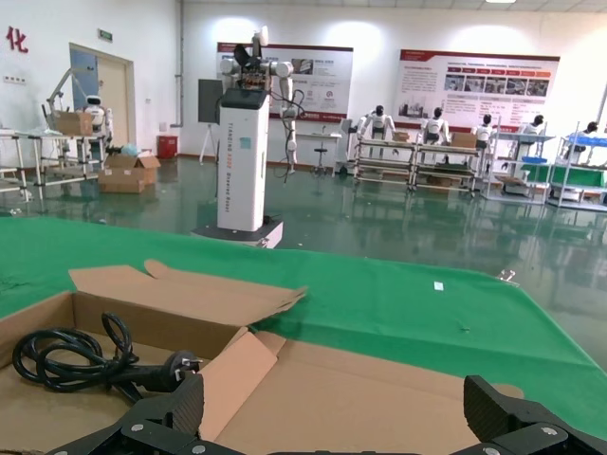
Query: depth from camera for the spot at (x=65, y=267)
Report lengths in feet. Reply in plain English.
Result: Somewhere near 2.2 feet.
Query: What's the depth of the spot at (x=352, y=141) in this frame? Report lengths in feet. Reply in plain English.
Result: 21.3 feet, roughly.
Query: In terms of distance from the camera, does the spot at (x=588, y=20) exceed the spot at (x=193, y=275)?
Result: Yes.
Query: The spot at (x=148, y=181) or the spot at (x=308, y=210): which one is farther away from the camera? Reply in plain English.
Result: I think the spot at (x=148, y=181).
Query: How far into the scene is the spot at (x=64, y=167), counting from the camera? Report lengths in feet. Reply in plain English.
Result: Estimated at 16.5 feet.
